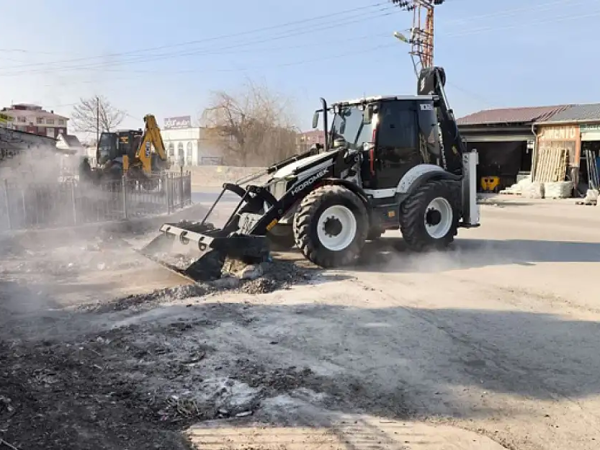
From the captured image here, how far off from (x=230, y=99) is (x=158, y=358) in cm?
5239

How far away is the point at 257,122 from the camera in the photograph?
53.9 m

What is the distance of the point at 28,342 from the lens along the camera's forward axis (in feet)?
18.4

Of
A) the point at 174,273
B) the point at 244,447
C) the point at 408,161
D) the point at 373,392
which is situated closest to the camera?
the point at 244,447

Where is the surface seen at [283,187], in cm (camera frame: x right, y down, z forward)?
(-28, -62, 956)

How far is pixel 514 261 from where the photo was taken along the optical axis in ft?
33.2

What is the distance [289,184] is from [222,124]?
48.1 metres

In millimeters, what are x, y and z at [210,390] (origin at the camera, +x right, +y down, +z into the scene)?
(-690, 1279, 4436)

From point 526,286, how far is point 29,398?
254 inches

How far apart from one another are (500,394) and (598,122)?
85.0 ft

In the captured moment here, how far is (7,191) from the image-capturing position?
11.2 metres

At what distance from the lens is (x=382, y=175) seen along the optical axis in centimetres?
1021

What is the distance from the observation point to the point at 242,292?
24.8ft

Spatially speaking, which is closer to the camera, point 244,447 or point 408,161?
point 244,447

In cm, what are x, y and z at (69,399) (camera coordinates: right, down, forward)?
(-172, 130, 423)

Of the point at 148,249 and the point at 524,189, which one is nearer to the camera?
the point at 148,249

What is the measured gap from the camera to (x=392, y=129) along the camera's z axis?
33.6 ft

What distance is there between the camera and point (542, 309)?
6.86 meters

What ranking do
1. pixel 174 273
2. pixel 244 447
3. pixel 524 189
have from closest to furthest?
pixel 244 447, pixel 174 273, pixel 524 189

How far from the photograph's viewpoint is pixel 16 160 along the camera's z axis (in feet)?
60.9

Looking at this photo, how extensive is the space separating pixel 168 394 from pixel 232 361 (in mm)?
850

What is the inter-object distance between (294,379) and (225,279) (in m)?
3.44

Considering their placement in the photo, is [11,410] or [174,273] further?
[174,273]
